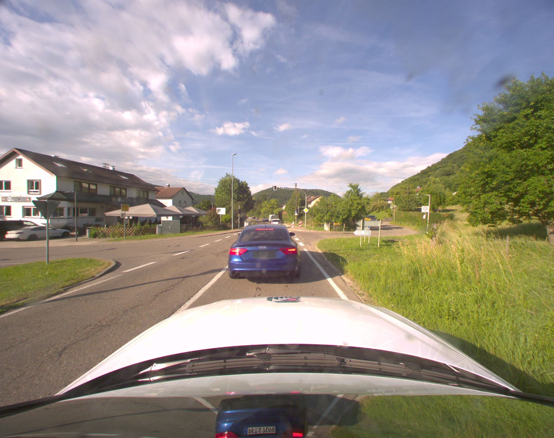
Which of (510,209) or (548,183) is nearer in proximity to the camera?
(548,183)

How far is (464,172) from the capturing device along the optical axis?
41.4 feet

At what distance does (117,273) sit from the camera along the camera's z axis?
6387 millimetres

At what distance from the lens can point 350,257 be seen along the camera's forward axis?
25.3ft

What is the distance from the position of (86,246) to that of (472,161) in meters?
25.3

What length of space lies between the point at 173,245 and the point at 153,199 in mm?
31796

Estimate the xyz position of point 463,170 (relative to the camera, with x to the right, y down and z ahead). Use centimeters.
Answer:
(1118, -285, 1268)

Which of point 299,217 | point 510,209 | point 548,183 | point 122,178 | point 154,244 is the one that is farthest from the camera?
point 299,217

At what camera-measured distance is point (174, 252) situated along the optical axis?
1067 centimetres

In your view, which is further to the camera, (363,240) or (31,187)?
(31,187)

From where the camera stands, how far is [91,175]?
29640 millimetres

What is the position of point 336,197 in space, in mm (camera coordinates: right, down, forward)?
(7690, -2777, 28542)

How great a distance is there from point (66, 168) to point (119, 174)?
955 cm

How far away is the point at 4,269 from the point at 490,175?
21106 millimetres

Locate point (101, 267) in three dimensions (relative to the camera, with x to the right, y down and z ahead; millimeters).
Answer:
(-6123, 1674, 7083)

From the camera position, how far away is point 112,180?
106 ft

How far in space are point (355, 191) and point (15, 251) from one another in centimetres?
3195

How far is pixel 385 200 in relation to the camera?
7866 cm

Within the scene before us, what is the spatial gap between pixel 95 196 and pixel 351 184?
35.2m

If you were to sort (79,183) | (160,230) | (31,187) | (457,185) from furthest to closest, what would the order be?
(79,183)
(31,187)
(160,230)
(457,185)

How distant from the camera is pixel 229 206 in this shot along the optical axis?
4789 cm

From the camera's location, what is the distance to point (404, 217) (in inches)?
1566

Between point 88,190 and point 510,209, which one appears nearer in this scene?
point 510,209
